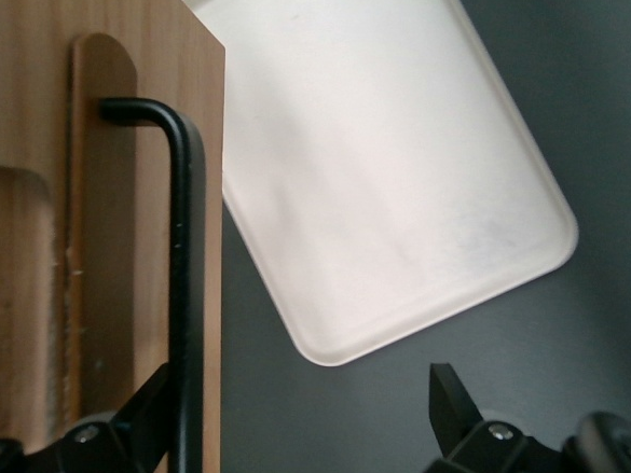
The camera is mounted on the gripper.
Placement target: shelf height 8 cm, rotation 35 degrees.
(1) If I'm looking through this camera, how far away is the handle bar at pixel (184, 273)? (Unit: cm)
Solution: 12.9
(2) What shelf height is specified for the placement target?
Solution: The specified shelf height is 8 cm.
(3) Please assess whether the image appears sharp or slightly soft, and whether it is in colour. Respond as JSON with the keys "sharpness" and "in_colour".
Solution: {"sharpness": "slightly soft", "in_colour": true}
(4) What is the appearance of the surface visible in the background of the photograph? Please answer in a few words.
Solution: A plain, dark grey surface.
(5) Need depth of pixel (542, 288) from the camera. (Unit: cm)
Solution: 36.7
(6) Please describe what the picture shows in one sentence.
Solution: The picture shows a wooden panel with a black bar handle on the left, beside a white tray-like object with rounded corners on a dark grey surface, with black gripper parts at the lower edge.
